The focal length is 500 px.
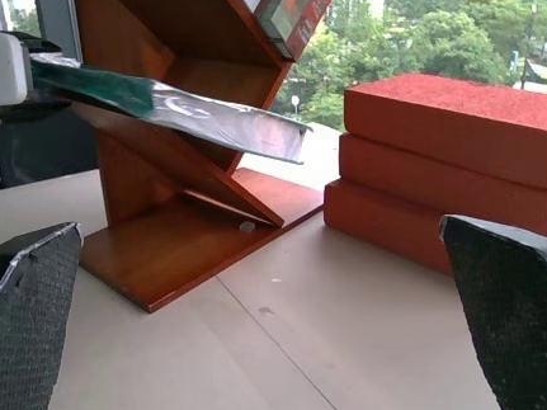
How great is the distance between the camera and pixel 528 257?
0.08m

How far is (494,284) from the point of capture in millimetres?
88

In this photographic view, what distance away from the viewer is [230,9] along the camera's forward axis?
42.3 cm

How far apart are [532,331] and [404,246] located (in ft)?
1.38

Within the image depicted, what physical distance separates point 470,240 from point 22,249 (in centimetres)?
7.7

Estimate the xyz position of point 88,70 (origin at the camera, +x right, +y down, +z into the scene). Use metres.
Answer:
(-0.135, -0.099, 0.348)

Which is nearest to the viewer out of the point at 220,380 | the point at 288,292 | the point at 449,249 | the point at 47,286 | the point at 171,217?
the point at 47,286

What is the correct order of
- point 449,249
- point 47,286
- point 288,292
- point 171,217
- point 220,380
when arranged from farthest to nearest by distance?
point 171,217, point 288,292, point 220,380, point 449,249, point 47,286

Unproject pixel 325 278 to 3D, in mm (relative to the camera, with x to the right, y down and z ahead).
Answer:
(46, 67, 471)

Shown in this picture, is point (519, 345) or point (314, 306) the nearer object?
point (519, 345)

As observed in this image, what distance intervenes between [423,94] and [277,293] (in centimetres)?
23.5

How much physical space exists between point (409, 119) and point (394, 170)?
0.05m

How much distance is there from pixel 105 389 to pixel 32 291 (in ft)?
1.05

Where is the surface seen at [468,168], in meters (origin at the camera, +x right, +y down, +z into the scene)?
(0.162, -0.032, 0.439)

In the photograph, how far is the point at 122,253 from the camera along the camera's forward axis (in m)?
0.51

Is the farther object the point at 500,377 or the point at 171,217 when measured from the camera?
the point at 171,217

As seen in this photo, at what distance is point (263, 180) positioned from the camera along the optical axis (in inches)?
25.94

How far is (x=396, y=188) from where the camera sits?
1.634ft

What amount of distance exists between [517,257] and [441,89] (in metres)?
0.46

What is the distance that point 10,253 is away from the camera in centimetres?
7.4

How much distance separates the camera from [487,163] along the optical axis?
425 millimetres

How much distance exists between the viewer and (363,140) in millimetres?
517

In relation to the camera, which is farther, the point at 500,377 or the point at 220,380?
the point at 220,380
